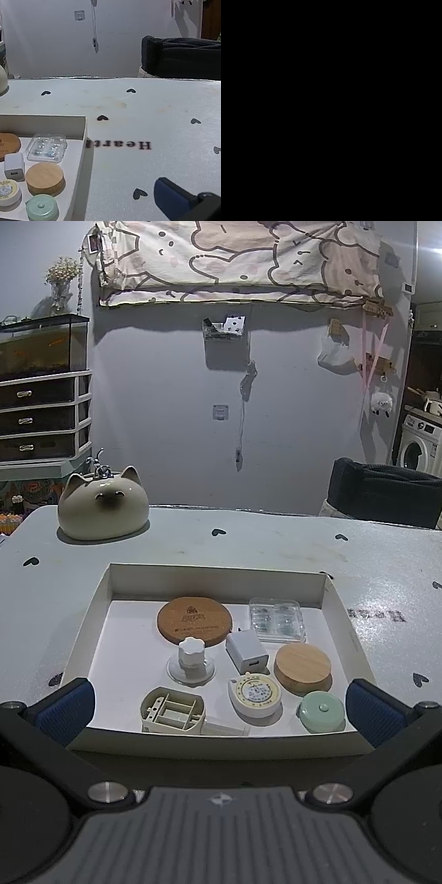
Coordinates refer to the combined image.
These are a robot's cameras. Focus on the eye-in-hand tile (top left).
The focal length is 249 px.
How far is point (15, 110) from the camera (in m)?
0.674
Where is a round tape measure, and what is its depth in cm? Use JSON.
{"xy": [6, 192], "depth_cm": 39.0}
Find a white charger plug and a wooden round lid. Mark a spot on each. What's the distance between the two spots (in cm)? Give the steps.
White charger plug: pixel (14, 166), depth ≈ 43.7 cm
Wooden round lid: pixel (44, 180), depth ≈ 41.2 cm
Gap across the image ≈ 6.1 cm
Depth gap = 43.7 − 41.2 = 2.5 cm
Straight-line distance = √(gap across the image² + depth gap²) = √(6.1² + 2.5²) = 6.6 cm
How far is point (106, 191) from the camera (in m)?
0.407
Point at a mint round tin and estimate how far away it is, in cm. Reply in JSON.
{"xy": [42, 207], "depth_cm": 36.6}
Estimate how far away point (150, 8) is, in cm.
119.0
